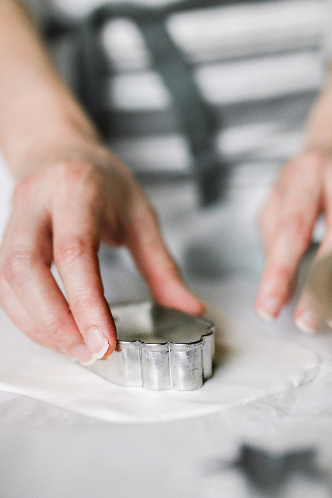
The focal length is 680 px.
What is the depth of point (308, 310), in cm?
32.7
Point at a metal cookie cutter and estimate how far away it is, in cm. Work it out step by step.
Location: (159, 349)
Endpoints: (86, 367), (213, 351)
Size in the image = sqrt((213 - 86)**2 + (367 - 351)**2) = 128 px
Actual size ~ 5.7 cm
Distance = focal length * actual size / size in the image = 680 * 5.7 / 128 = 30.3 cm
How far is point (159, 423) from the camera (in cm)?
27.8
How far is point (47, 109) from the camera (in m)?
0.427
